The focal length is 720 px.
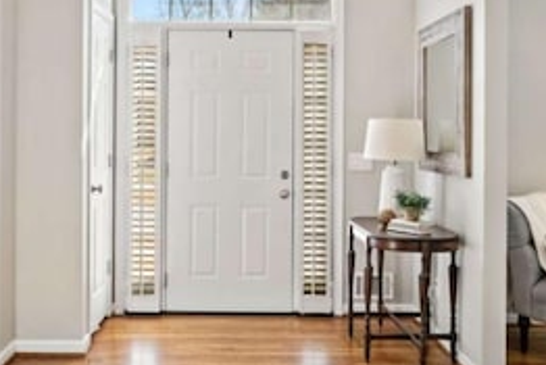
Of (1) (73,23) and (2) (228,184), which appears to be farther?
(2) (228,184)

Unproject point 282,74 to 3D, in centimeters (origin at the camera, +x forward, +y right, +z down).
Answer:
(538, 6, -82)

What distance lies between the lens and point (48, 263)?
4351 mm

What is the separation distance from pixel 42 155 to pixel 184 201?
53.2 inches

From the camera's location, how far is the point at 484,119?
3.91 meters

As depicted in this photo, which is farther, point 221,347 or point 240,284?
point 240,284

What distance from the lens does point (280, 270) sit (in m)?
5.48

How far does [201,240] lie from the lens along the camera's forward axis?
543 cm

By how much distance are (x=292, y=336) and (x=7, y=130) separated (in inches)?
88.9

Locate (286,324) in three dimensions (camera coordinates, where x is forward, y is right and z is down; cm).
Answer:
(522, 9, 99)

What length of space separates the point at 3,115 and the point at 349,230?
2513 mm

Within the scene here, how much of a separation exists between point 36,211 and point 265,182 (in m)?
1.77

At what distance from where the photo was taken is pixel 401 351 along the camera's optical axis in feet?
15.1

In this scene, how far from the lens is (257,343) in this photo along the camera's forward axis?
4728 mm

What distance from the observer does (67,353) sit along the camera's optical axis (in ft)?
14.3

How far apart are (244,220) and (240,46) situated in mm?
1294

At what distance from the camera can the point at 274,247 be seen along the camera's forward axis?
5.46 metres

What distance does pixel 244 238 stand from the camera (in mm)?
5449

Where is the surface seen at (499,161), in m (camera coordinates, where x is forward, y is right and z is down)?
(3.95, 1.21, -0.12)

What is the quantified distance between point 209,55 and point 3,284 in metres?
2.21
